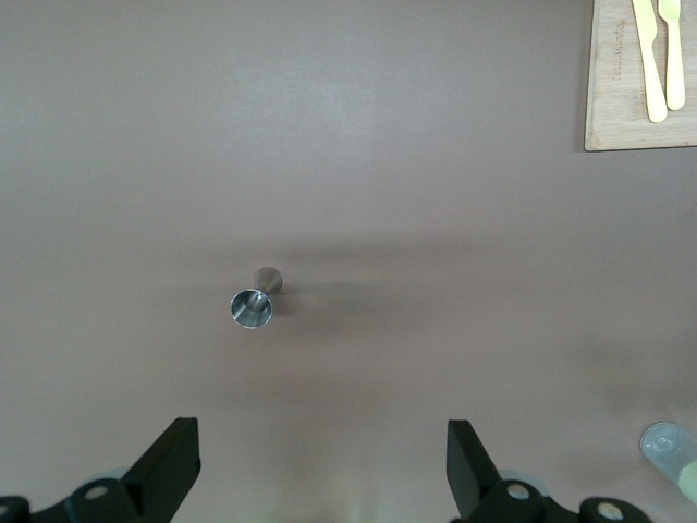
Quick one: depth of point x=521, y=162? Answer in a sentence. Point x=521, y=162 has a depth from the camera of 0.561 m.
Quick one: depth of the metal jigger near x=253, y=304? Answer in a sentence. The metal jigger near x=253, y=304 has a depth from the camera of 0.488 m.
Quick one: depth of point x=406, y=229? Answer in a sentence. Point x=406, y=229 has a depth from the camera of 0.580 m.
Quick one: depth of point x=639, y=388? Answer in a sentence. Point x=639, y=388 has a depth from the camera of 0.650 m.
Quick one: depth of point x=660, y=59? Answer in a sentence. Point x=660, y=59 has a depth from the camera of 0.512 m.
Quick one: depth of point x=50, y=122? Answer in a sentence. Point x=50, y=122 has a depth from the camera of 0.533 m.
